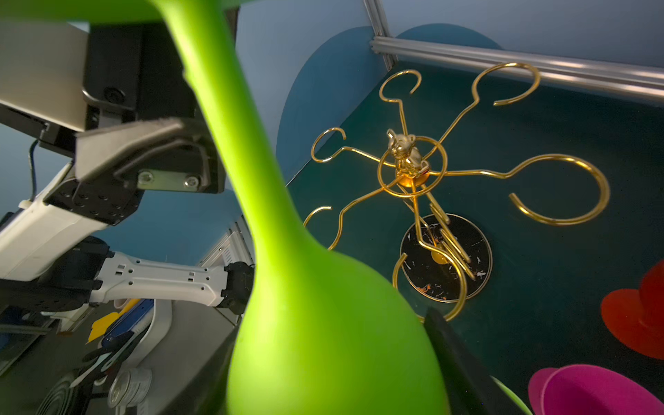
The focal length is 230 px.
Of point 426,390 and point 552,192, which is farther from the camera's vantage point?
point 552,192

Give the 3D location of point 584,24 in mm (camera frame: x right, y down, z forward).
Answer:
(436, -269, 404)

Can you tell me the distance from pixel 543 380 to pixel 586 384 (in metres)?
0.12

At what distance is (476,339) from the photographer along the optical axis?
369 mm

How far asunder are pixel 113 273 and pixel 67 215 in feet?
0.55

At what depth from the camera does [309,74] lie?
28.23 inches

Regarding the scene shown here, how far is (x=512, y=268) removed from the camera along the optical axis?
0.39 meters

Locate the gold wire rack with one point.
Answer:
(413, 168)

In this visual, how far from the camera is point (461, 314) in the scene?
0.39 metres

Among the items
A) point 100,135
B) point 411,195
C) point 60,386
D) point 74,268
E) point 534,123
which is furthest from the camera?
point 60,386

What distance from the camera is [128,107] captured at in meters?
0.11

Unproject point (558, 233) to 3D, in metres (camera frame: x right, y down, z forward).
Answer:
(0.367, 0.067, 0.380)

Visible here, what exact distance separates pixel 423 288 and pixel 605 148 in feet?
1.27

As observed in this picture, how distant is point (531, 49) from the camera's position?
1.611 ft

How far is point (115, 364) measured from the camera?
0.62m

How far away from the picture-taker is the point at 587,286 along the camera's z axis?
33.8 centimetres

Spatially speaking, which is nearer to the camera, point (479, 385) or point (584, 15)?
point (479, 385)

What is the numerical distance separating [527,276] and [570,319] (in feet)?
0.22
